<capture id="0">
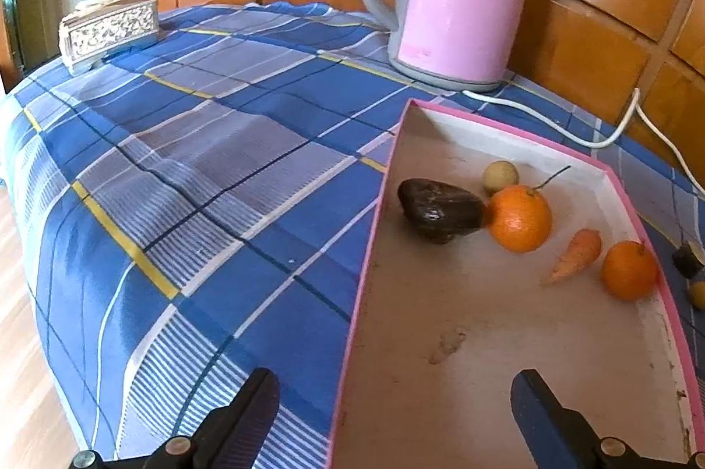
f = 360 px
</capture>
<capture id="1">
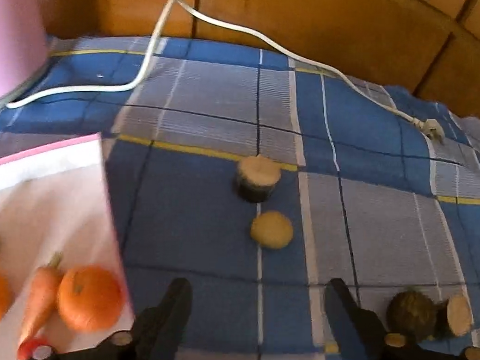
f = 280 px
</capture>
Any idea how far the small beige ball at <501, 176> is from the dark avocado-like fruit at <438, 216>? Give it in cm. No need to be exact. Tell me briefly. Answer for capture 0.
Somewhere around 8 centimeters.
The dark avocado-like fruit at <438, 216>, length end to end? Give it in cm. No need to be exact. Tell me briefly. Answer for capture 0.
5 centimeters, roughly.
